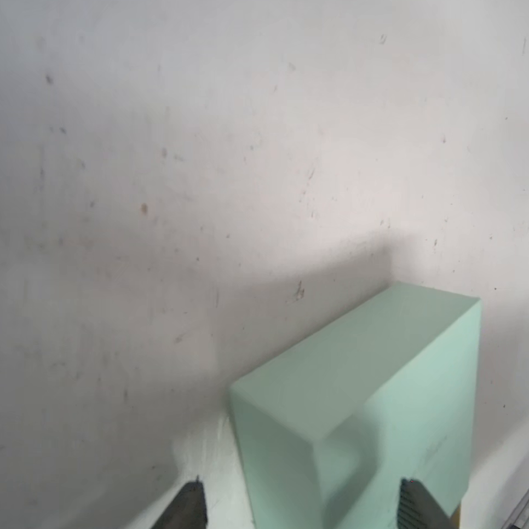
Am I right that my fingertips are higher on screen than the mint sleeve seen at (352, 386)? nope
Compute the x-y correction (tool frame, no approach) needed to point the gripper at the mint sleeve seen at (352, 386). 2.0 centimeters right, 2.2 centimeters up
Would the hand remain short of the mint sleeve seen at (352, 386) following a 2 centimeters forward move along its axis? nope
